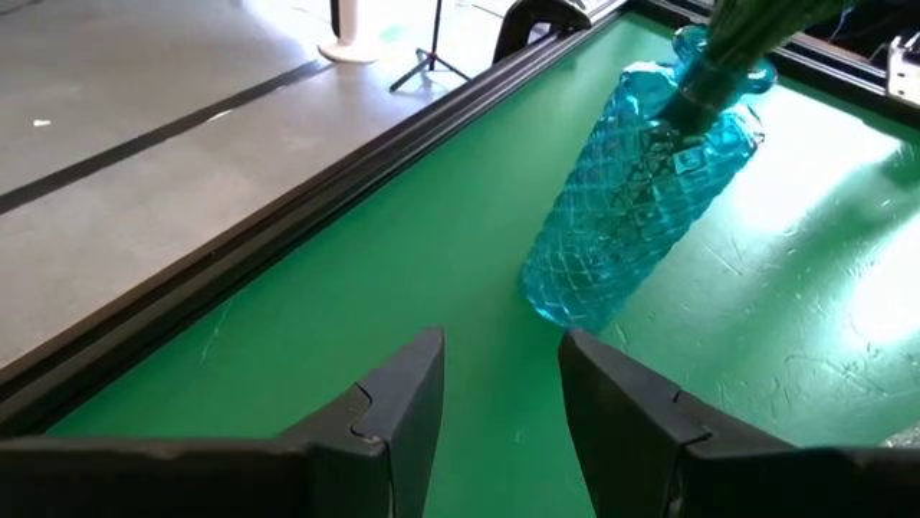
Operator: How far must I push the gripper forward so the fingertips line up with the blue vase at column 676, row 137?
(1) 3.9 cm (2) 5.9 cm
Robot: 2
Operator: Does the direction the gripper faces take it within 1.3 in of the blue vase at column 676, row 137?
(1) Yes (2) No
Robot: 2
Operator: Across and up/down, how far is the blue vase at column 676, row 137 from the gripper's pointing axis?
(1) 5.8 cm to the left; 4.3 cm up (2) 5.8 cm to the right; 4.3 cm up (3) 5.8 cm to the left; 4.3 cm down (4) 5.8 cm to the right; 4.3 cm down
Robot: 2
